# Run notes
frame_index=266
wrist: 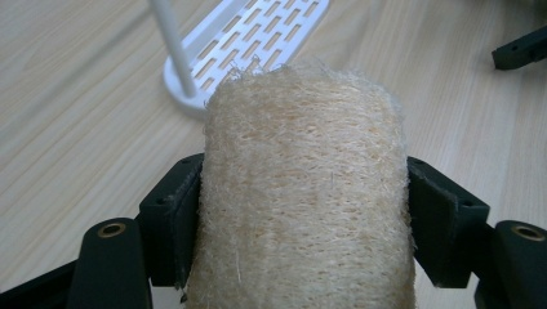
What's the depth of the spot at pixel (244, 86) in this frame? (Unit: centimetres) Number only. 7.7
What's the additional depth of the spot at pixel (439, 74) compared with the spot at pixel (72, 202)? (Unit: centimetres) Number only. 5.0
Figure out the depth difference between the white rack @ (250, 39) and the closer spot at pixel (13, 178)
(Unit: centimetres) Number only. 5.1
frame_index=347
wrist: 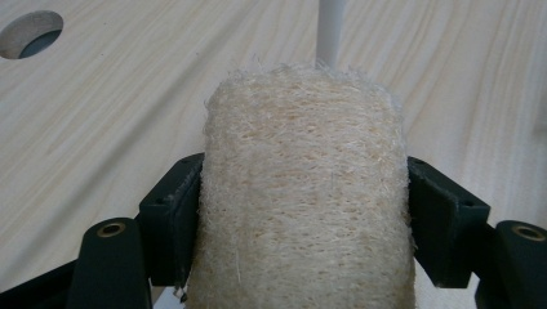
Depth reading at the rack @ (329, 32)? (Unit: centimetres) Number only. 9.1
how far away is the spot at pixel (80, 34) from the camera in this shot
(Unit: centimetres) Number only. 20.5
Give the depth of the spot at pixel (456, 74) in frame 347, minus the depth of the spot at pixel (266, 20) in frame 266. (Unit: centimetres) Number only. -6.0
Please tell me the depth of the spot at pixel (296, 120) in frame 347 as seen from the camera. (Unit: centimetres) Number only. 7.2
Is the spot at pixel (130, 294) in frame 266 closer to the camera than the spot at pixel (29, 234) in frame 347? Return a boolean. true
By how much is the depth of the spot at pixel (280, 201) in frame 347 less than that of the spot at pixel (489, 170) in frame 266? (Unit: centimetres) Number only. 10.6
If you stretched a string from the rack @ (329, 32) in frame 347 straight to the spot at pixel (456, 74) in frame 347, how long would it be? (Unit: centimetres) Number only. 11.3
